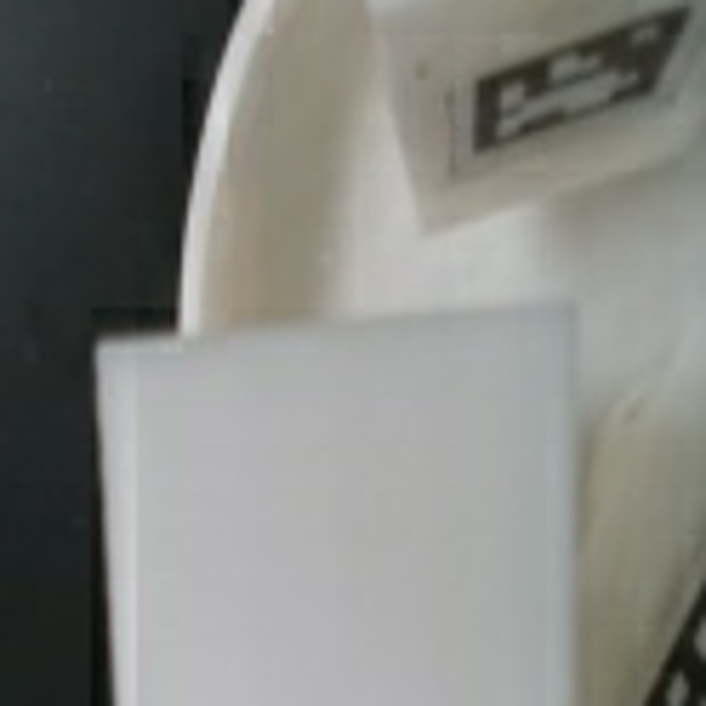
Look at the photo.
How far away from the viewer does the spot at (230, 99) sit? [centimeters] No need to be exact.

15

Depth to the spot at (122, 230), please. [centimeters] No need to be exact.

17

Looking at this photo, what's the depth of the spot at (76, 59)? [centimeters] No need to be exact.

16

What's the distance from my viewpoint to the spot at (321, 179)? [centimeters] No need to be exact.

16

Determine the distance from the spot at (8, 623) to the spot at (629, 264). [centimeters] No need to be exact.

12

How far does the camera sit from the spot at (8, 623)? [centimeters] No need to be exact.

18

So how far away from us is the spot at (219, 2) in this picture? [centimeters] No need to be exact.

16

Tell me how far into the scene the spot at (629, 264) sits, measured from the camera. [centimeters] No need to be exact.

16

